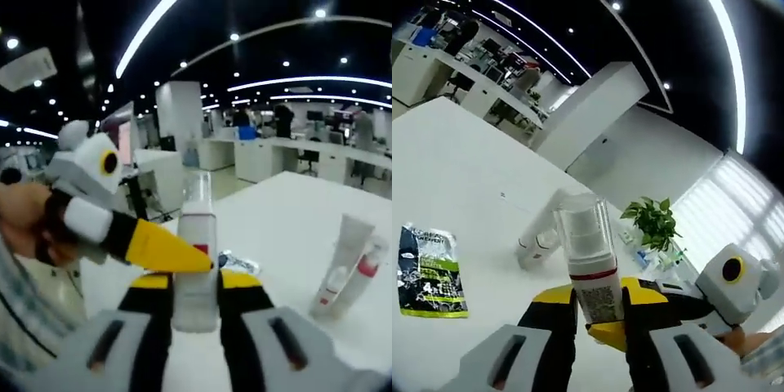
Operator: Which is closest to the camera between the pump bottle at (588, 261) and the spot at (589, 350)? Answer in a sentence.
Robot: Measured from the camera, the closer of the pump bottle at (588, 261) and the spot at (589, 350) is the pump bottle at (588, 261).
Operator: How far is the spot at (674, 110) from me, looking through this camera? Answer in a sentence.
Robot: The camera sees the spot at (674, 110) at a depth of 2.76 meters.
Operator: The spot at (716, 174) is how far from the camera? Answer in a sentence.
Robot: Relative to the camera, the spot at (716, 174) sits at a depth of 2.03 meters.
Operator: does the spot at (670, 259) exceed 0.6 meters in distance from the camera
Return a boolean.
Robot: true
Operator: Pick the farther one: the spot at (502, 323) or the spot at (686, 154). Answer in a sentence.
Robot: Of the spot at (502, 323) and the spot at (686, 154), the camera is farther from the spot at (686, 154).
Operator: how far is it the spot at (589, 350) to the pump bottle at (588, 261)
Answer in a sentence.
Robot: The spot at (589, 350) and the pump bottle at (588, 261) are 0.33 meters apart.
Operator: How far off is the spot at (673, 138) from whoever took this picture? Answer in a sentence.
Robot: From the viewpoint of this photo, the spot at (673, 138) is 2.70 meters away.
